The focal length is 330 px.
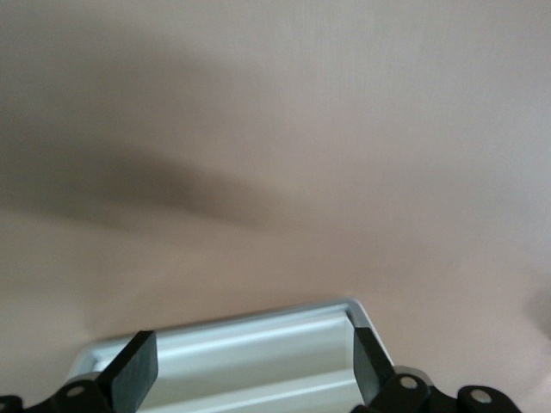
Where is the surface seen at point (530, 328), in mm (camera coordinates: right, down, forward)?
(334, 156, 438)

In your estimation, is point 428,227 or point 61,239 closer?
point 61,239

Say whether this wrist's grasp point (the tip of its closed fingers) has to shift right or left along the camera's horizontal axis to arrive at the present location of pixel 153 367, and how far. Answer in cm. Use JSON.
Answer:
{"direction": "left", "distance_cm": 4.4}

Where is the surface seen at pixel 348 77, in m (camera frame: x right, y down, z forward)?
(0.054, -0.103, 0.256)

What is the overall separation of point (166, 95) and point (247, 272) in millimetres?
177

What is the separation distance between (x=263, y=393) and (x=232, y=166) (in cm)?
19.4

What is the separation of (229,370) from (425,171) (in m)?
0.285

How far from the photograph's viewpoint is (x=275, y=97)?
256mm

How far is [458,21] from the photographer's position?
0.813ft

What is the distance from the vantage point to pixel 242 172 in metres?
0.281

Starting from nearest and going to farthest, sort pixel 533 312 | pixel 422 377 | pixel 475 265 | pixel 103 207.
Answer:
pixel 422 377
pixel 103 207
pixel 475 265
pixel 533 312

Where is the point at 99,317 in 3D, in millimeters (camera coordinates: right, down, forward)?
(-179, 107, 331)

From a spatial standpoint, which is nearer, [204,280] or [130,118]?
[130,118]

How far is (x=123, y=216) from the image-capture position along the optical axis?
285mm

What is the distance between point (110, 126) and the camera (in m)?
0.249

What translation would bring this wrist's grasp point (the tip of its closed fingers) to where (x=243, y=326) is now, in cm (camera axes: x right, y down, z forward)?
(-2.6, 5.8, 17.9)

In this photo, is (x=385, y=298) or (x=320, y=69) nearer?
(x=320, y=69)

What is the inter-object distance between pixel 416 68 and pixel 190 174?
19.9 cm

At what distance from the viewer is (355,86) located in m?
0.260

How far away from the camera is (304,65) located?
248 millimetres

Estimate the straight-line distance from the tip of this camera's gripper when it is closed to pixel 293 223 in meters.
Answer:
0.157

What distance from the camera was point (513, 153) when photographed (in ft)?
1.009

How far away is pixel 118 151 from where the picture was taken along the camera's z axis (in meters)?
0.259

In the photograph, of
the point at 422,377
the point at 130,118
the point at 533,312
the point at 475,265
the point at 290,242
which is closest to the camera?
the point at 422,377

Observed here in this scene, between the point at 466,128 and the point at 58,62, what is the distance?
322 millimetres

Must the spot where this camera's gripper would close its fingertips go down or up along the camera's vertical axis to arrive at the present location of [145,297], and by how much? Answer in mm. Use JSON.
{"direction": "down", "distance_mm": 24}

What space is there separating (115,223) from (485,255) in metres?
0.377
